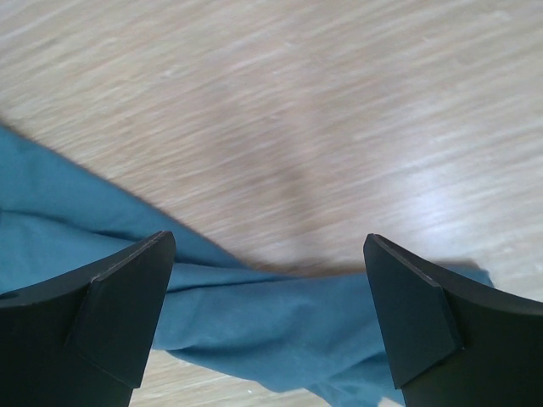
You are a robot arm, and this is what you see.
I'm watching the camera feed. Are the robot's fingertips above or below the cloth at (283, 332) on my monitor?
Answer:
Above
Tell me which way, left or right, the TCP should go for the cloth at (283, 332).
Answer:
Right
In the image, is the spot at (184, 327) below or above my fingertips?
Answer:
Below
